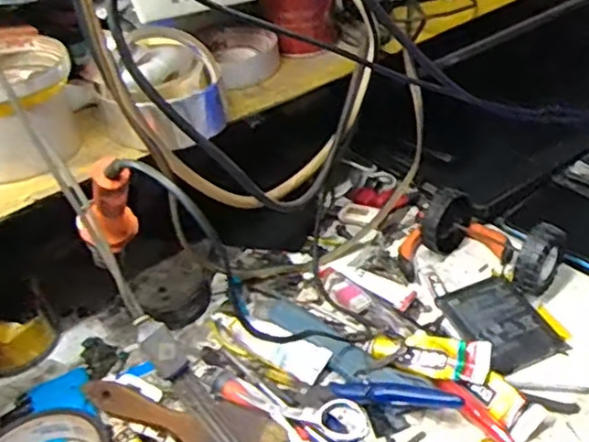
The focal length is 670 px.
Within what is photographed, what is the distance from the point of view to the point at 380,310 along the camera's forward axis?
52.7 cm

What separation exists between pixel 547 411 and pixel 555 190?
0.254m

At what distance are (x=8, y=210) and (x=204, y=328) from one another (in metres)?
0.173

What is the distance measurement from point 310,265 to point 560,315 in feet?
0.693

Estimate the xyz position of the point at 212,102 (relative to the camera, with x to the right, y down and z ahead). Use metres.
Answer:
(-0.060, -0.087, 0.495)

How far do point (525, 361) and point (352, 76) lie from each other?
10.97 inches

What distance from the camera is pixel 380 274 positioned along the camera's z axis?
1.850 ft

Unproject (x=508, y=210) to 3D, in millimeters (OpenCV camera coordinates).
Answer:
(196, -10, 601)

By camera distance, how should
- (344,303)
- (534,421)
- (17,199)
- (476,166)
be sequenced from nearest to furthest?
(534,421) → (17,199) → (344,303) → (476,166)

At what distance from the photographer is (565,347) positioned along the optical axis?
18.59 inches

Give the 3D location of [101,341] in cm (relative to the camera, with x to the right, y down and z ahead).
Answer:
(-15.6, 9.8, 55.8)

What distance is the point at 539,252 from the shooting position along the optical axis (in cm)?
49.1

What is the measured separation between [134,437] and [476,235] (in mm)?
326

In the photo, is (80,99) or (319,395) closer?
(319,395)

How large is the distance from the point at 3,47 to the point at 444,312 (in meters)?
0.384

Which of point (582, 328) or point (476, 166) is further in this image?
point (476, 166)

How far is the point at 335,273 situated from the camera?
579mm

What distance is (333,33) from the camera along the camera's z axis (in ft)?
2.013

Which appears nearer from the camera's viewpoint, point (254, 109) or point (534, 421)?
point (534, 421)

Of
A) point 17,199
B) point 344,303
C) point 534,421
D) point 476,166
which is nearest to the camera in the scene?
point 534,421

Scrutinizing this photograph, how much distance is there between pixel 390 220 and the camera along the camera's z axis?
0.623m

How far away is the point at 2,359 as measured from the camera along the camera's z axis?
52.6 cm

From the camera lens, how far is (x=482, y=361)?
0.441m
